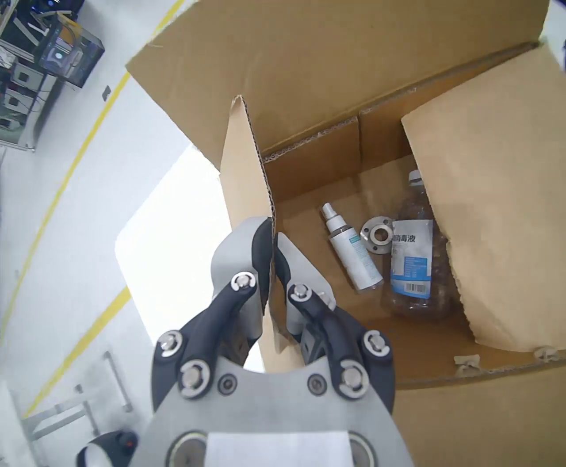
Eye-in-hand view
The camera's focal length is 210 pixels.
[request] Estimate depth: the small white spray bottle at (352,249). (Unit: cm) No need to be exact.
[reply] 30 centimeters
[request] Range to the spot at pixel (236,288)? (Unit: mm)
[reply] 78 millimeters
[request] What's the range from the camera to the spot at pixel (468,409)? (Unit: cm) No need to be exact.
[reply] 14 centimeters
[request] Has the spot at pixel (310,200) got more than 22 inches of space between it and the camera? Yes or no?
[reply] no
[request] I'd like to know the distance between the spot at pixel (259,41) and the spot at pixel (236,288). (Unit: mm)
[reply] 168 millimeters
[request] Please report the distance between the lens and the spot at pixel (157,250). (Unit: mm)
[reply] 521 millimeters
